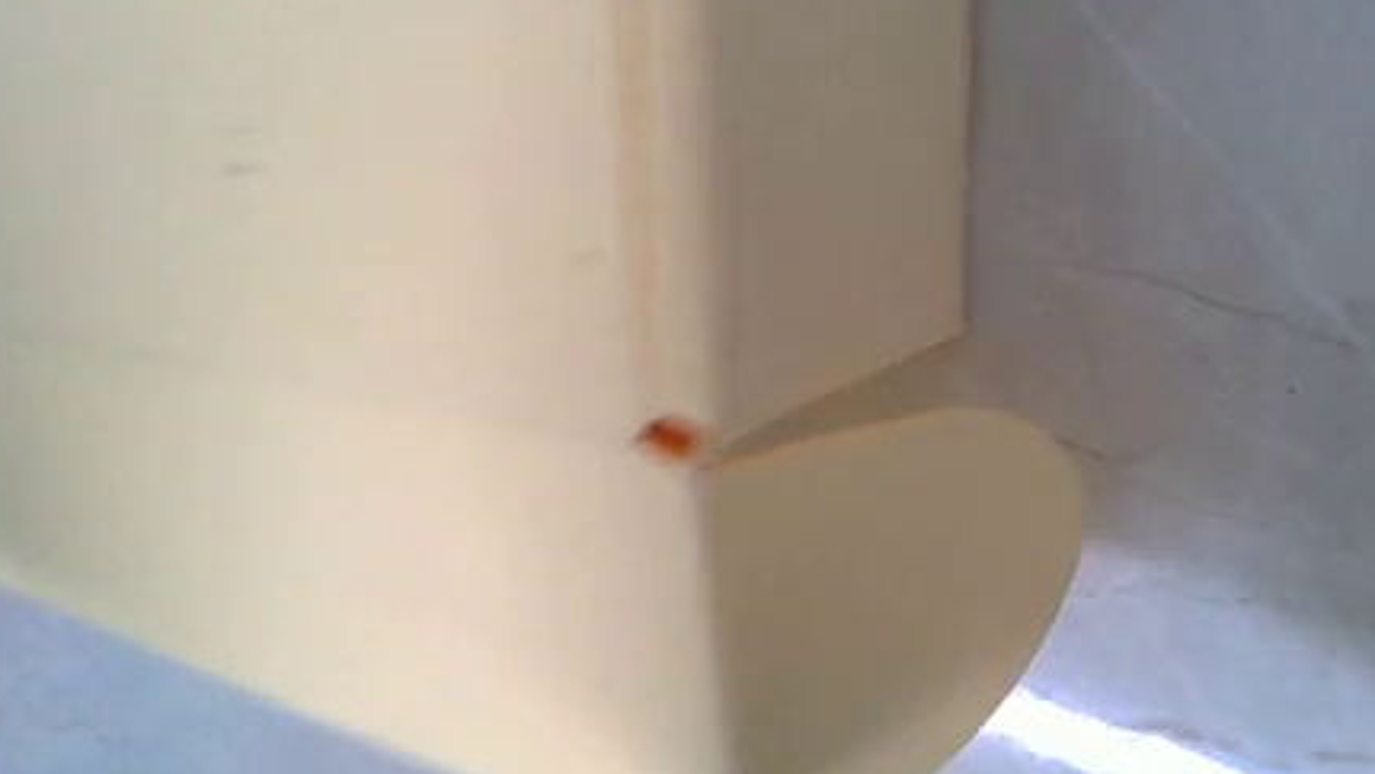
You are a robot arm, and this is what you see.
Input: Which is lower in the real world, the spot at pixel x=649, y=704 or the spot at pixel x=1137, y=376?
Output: the spot at pixel x=1137, y=376
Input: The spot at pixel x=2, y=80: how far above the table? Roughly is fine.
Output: about 4 centimetres
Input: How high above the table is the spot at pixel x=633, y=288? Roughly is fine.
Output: about 4 centimetres
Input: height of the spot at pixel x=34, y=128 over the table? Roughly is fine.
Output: about 4 centimetres
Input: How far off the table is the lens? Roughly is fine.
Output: about 11 centimetres
